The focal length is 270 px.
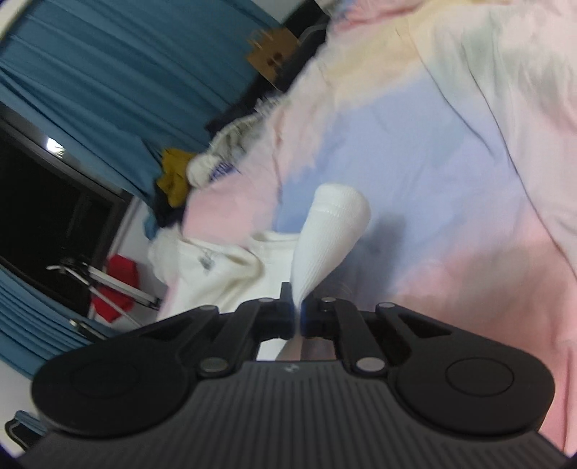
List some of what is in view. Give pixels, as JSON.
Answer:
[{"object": "cream garment", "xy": [220, 267]}]

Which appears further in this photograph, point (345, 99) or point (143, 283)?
point (143, 283)

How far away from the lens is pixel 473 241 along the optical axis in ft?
0.507

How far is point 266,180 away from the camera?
40.5cm

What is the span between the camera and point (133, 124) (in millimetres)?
1188

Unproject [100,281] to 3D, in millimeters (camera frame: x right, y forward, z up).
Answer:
(-1035, 1148, -283)

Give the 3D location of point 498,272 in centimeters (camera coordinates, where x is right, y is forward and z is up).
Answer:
(12.7, 13.0, -2.7)

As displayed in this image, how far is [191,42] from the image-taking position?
114.4cm

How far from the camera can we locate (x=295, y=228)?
1.040 feet

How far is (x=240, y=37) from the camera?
124.4cm

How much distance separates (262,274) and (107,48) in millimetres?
1605

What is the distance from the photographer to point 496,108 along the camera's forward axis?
0.170 m

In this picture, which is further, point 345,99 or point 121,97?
point 121,97

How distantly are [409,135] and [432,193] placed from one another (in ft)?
0.264

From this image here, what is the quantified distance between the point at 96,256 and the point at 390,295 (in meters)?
1.785

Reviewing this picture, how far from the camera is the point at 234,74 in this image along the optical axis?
4.286 ft

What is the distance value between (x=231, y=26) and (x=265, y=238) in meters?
1.510

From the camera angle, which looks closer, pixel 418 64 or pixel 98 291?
pixel 418 64
